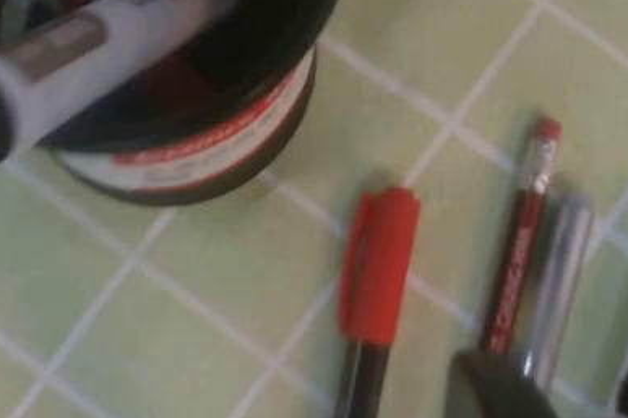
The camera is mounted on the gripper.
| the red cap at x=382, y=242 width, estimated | 0.016 meters |
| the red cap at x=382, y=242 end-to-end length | 0.041 meters |
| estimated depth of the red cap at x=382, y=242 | 0.257 meters |
